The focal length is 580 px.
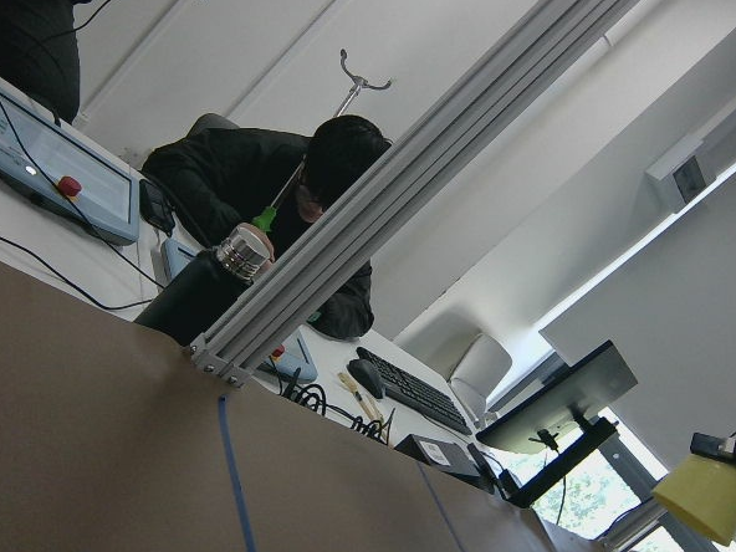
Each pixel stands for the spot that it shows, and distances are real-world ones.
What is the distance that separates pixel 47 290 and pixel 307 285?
0.233 m

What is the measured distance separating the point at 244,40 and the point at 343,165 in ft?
4.422

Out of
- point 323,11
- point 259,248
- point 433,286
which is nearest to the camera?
point 259,248

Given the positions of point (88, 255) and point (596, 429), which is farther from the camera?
point (596, 429)

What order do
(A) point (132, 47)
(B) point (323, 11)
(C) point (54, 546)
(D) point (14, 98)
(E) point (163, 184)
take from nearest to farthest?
(C) point (54, 546)
(D) point (14, 98)
(E) point (163, 184)
(A) point (132, 47)
(B) point (323, 11)

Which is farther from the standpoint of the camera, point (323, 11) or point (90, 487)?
point (323, 11)

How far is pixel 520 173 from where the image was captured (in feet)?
8.313

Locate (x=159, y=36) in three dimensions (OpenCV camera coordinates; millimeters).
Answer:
(-778, -895, 2163)

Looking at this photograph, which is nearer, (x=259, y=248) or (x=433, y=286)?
(x=259, y=248)

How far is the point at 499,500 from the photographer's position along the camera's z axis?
41.22 inches

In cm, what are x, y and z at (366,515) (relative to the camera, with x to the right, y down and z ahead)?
(-0.2, 26.9, 64.9)

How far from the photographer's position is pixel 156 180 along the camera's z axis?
3.915ft

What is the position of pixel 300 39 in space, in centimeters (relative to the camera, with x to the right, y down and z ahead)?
(-27.6, -96.4, 235.7)

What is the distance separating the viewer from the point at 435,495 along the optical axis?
0.845 meters

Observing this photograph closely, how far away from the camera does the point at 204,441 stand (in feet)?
1.721

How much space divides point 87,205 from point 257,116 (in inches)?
68.17

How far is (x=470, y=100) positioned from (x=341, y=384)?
766mm

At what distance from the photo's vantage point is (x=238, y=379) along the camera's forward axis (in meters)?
0.621

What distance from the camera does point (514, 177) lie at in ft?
8.337

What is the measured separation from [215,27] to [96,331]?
6.574 feet

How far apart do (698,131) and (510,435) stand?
200.6 cm

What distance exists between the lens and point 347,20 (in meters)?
2.392

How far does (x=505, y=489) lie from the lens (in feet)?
4.790
